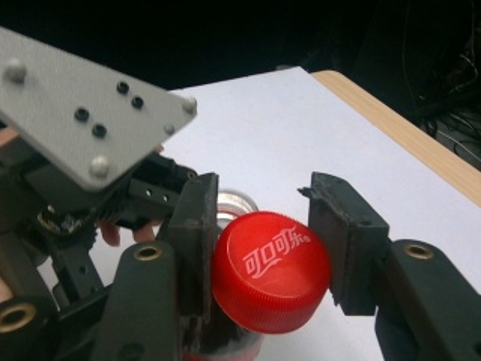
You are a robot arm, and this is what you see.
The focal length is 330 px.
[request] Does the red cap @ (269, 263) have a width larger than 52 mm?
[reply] No
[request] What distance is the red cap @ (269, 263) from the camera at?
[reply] Close to 8 cm.
